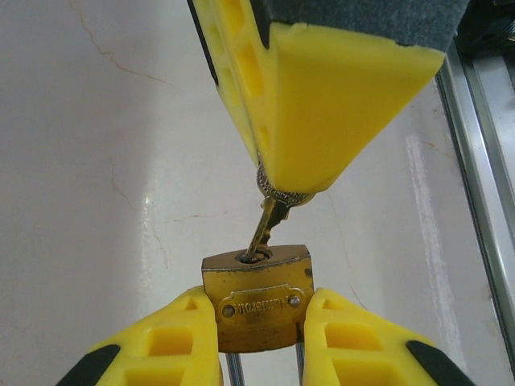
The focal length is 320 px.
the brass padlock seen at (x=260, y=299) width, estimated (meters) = 0.03
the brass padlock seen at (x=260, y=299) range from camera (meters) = 0.08
